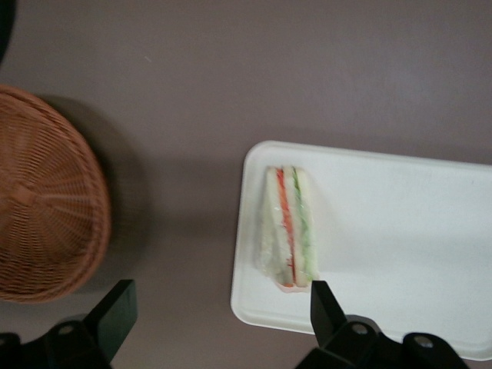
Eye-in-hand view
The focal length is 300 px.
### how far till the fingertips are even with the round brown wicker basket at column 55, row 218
10.2 inches.

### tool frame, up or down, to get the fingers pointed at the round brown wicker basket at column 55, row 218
Go down.

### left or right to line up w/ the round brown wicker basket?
Confirmed: left.

